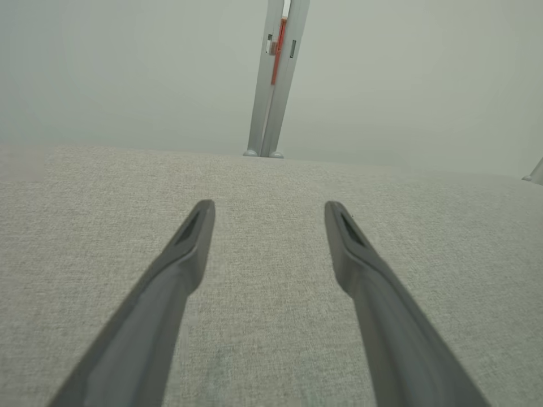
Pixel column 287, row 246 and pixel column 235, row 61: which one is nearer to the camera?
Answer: Pixel column 287, row 246.
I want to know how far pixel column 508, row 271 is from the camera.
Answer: 26.4 cm.
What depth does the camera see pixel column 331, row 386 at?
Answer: 15.5 cm.
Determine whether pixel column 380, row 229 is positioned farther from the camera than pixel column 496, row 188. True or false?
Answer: False.
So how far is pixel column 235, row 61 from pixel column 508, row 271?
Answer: 56.6 cm.
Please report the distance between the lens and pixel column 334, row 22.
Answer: 56.4 cm.
